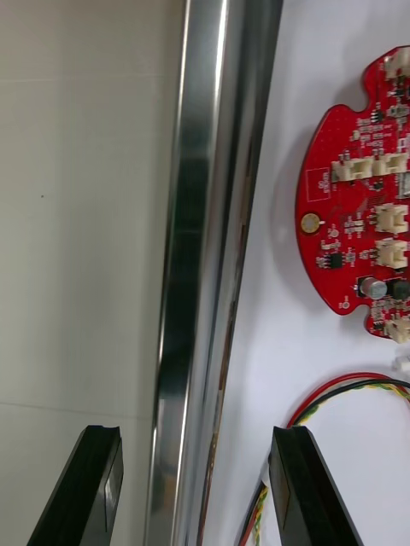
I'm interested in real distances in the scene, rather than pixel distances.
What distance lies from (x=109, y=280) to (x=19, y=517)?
138 millimetres

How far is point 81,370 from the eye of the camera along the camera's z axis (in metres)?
0.141

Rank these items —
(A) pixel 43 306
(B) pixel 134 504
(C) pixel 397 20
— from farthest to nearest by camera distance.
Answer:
(B) pixel 134 504 > (A) pixel 43 306 > (C) pixel 397 20

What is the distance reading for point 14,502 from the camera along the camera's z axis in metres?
0.165

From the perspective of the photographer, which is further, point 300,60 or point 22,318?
point 22,318

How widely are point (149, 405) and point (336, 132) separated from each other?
12.5cm

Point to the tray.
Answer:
(205,256)

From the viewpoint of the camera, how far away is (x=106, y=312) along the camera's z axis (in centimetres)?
13.3

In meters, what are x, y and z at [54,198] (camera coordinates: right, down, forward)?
(-0.052, -0.027, 0.121)

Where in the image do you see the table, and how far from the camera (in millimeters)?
(77, 213), 123 millimeters

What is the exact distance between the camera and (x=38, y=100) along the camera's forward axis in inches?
4.42

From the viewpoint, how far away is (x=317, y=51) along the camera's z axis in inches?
4.07

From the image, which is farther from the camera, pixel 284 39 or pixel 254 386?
pixel 254 386

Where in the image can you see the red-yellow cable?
(339, 380)

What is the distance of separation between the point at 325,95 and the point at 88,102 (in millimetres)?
78

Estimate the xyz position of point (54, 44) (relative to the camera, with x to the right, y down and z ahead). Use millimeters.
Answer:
(-46, -74, 108)

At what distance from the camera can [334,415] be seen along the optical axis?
0.139 meters

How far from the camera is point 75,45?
0.107 metres

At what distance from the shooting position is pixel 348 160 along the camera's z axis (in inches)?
3.87
